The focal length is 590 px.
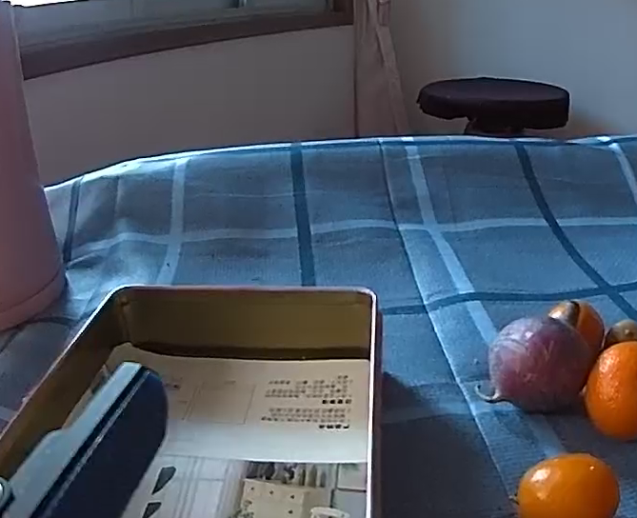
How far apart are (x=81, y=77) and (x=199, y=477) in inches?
48.32

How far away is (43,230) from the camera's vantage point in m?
0.404

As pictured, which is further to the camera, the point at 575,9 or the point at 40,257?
the point at 575,9

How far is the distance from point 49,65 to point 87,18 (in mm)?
212

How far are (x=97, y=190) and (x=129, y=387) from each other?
0.431m

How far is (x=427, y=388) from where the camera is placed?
0.298 metres

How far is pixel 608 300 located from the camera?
1.188 feet

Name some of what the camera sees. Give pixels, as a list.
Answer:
- open tin (369, 361)

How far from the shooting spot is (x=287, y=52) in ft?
6.586

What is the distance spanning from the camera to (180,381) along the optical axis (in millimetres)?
311

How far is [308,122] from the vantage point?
2227mm

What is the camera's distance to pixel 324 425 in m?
0.275

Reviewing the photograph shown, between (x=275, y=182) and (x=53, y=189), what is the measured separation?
8.56 inches

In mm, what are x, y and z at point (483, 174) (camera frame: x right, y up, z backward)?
(145, 74, -496)

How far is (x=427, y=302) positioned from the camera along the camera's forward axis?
380mm

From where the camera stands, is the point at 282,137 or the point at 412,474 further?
the point at 282,137

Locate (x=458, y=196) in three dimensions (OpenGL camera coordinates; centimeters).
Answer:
(11.9, 5.3, -48.3)

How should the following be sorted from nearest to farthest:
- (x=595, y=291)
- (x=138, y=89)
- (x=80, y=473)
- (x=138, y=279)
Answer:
(x=80, y=473)
(x=595, y=291)
(x=138, y=279)
(x=138, y=89)
